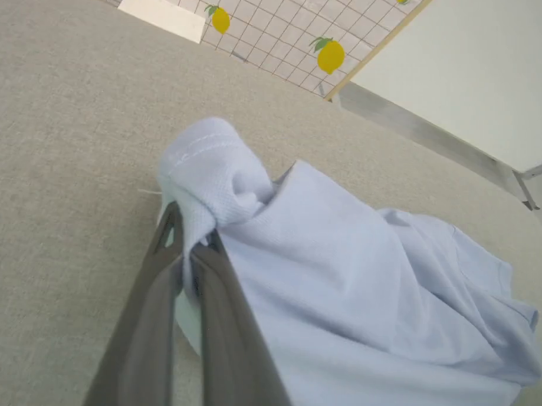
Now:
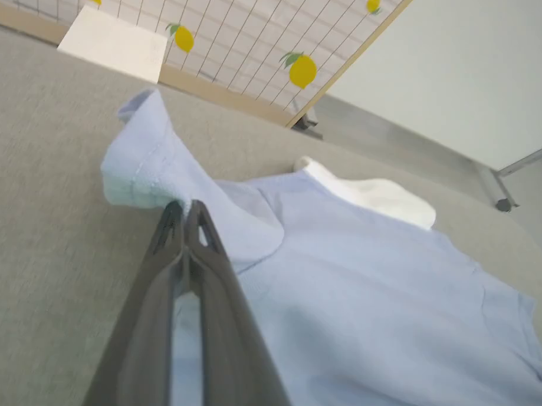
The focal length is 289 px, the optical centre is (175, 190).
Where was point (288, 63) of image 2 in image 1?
[317, 48]
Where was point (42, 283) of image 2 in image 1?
[130, 162]
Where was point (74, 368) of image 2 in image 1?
[152, 215]
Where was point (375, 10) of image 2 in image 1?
[403, 1]
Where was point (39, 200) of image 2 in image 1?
[125, 111]
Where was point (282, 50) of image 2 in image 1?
[312, 35]
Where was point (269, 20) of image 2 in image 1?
[302, 5]
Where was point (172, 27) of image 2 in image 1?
[211, 8]
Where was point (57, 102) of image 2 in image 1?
[133, 49]
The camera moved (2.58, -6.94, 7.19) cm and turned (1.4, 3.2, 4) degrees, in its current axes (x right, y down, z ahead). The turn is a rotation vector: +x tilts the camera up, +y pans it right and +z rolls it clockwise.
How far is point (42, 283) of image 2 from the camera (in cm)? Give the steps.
Match in image 1: (130, 162)
Lens distortion: small
Without the rotation = (130, 162) rotated by (-1.4, -3.2, -4) degrees = (112, 173)
Disparity in y = 173 - 283 = -110 px
Pixels from centre = 173 - 190 = -17 px
Depth = (focal length * move down - pixels from centre * move ahead) / disparity = (289 * (-6.94) - (-17) * 7.19) / (-110) = (-2005.66 - (-122.23)) / (-110) = -1883.43 / (-110) = 17.1 cm
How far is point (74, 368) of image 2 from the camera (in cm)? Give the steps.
Match in image 1: (152, 215)
Lens distortion: small
Without the rotation = (152, 215) rotated by (-1.4, -3.2, -4) degrees = (138, 224)
Disparity in y = 224 - 368 = -144 px
Pixels from centre = 224 - 190 = 34 px
Depth = (focal length * move down - pixels from centre * move ahead) / disparity = (289 * (-6.94) - 34 * 7.19) / (-144) = (-2005.66 - 244.46) / (-144) = -2250.12 / (-144) = 15.6 cm
